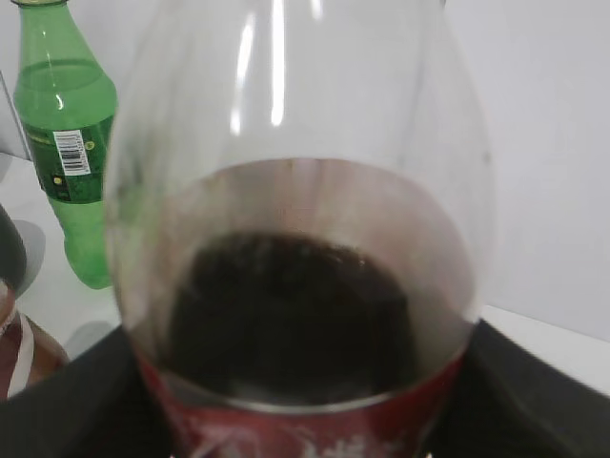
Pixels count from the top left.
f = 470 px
Pixel (x=143, y=426) has a depth from the camera of 84 mm.
Of pixel (x=68, y=240) and pixel (x=571, y=86), the one farther from the camera is pixel (x=68, y=240).
From the viewpoint of this photo, pixel (x=84, y=100) is 287 mm away.
When pixel (x=120, y=439) and pixel (x=482, y=157) are compared by distance to the camera, the closer is pixel (x=120, y=439).
The range from the camera to pixel (x=373, y=97) is 330 mm.
The Euclidean distance from pixel (x=571, y=86) to pixel (x=143, y=426) measures 291 mm.
